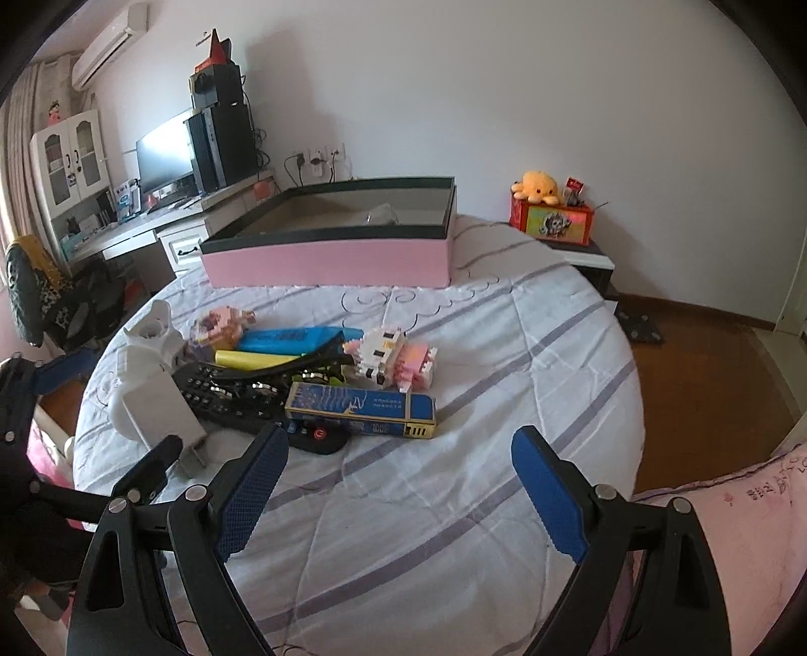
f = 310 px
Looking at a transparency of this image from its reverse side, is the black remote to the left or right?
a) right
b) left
a)

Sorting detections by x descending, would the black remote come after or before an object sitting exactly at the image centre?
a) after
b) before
a)

